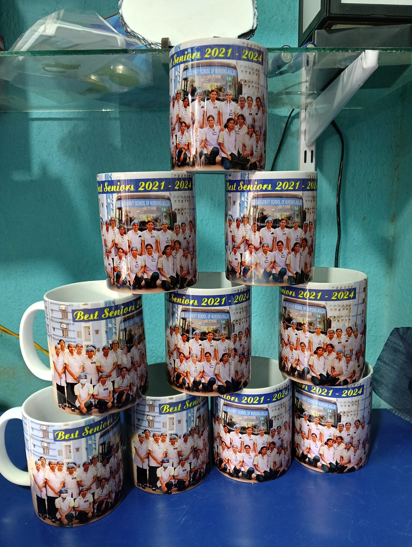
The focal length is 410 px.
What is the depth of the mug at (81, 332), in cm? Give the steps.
Edge pixels: (81, 281), (81, 415)
Physical span ≈ 11.8 cm
Span in the image = 415 - 281 = 134 px
Distance from the camera = focal length · physical span / span in the image = 410 · 11.8 / 134 = 36.1 cm
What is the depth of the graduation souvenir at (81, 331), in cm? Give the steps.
Edge pixels: (82, 282), (82, 414)
Physical span ≈ 11.8 cm
Span in the image = 414 - 282 = 132 px
Distance from the camera = focal length · physical span / span in the image = 410 · 11.8 / 132 = 36.7 cm
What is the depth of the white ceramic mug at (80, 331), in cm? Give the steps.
Edge pixels: (82, 281), (81, 414)
Physical span ≈ 11.8 cm
Span in the image = √((82 - 81)² + (414 - 281)²) = 133 px
Distance from the camera = focal length · physical span / span in the image = 410 · 11.8 / 133 = 36.4 cm
